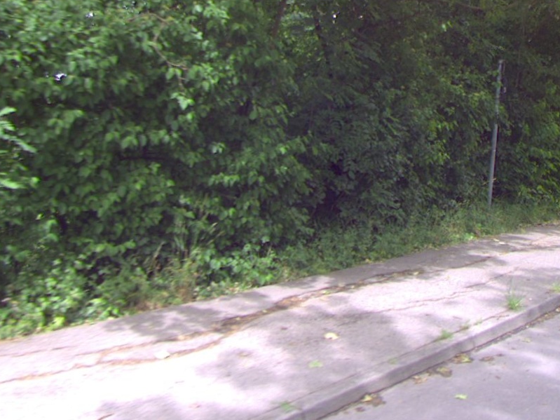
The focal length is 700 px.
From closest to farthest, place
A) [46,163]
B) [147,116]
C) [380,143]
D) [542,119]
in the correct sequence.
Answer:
[147,116] < [46,163] < [380,143] < [542,119]

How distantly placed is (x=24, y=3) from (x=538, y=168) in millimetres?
10463

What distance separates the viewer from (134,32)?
5824mm

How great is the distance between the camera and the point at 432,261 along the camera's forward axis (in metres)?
7.96

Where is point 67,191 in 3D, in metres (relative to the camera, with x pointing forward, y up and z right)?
(5.85, 0.15, -1.79)

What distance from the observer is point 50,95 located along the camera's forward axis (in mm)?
5404

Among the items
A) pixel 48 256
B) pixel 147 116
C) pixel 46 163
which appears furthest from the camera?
pixel 46 163

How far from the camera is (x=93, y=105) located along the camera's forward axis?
5.91 meters

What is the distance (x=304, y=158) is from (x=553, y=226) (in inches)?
192

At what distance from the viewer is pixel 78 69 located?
17.7ft

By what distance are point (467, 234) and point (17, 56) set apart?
6.94 meters

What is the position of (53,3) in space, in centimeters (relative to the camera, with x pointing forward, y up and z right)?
(561, 163, -187)

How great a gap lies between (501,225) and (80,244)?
23.5 feet

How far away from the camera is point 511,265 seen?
7.86 metres

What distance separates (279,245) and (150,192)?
2.30 metres

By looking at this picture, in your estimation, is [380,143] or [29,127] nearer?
[29,127]

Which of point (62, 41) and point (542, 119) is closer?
point (62, 41)

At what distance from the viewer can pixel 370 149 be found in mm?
9141

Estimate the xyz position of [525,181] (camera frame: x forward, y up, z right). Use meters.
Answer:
(13.15, 0.52, 4.62)

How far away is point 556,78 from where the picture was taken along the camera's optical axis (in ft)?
44.0

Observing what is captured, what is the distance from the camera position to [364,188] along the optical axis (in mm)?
9420

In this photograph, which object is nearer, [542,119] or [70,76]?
[70,76]

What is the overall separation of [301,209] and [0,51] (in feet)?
13.7
